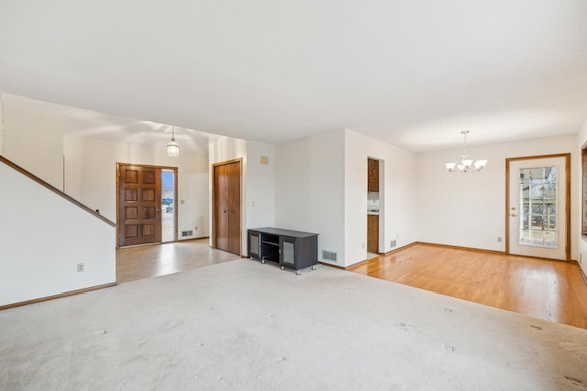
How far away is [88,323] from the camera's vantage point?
2.58m

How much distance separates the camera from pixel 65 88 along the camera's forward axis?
8.88ft

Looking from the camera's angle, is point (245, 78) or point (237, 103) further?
point (237, 103)

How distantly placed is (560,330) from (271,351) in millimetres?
2797

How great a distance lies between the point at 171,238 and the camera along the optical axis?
7.25m

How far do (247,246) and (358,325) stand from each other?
3156 mm

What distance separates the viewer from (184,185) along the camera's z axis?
7.53 metres

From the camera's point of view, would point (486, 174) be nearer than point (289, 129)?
No

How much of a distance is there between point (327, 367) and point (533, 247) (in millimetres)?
5852

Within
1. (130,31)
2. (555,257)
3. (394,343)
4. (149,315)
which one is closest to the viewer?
(130,31)

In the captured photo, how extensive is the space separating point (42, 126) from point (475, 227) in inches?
346

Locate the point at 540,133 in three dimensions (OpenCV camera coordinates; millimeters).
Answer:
(4555, -1148, 4970)

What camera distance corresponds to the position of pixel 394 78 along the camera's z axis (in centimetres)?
263

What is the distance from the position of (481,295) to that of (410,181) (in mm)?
3712

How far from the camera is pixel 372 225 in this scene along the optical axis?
5.94m

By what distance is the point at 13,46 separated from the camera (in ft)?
6.49

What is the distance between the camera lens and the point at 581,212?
15.1 feet

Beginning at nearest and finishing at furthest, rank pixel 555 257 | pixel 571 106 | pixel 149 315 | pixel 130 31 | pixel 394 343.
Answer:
pixel 130 31 < pixel 394 343 < pixel 149 315 < pixel 571 106 < pixel 555 257

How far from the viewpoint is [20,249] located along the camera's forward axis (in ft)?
9.78

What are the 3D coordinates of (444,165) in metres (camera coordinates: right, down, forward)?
(3.72, -0.74, 6.60)

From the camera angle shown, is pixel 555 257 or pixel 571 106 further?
pixel 555 257

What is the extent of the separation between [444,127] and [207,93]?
381 cm

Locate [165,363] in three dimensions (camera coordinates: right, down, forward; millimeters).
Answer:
(-986, 1283, 1968)
